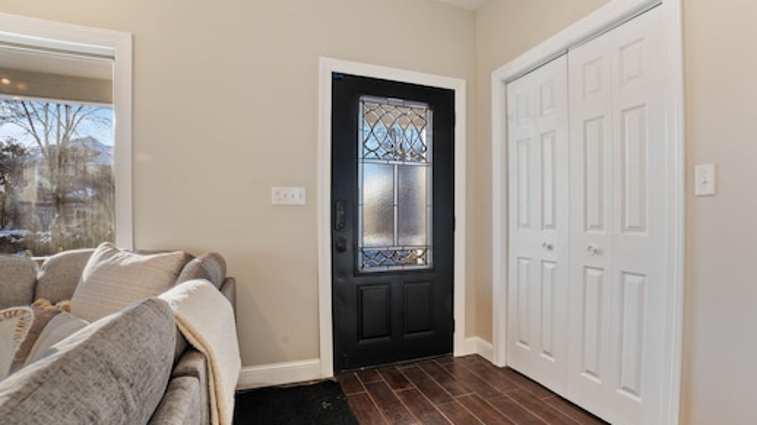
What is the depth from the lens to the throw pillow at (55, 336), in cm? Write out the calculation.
Edges: (24, 364), (85, 320)
Real span parallel to the image plane ≈ 17.7 cm
Span in pixels = √((85 - 24)² + (364 - 320)²) = 75 px
Focal length ≈ 380 px
Distance = focal length · real span / span in pixels = 380 · 17.7 / 75 = 89.7 cm
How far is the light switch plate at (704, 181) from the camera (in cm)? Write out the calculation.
Edges: (705, 163), (704, 196)
Real span parallel to the image plane ≈ 13.0 cm
Span in pixels = √((705 - 704)² + (196 - 163)²) = 33 px
Distance = focal length · real span / span in pixels = 380 · 13.0 / 33 = 149.7 cm
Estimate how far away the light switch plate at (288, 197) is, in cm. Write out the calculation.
Edges: (270, 195), (306, 195)
Real span parallel to the image plane ≈ 22.9 cm
Span in pixels = 306 - 270 = 36 px
Distance = focal length · real span / span in pixels = 380 · 22.9 / 36 = 241.7 cm
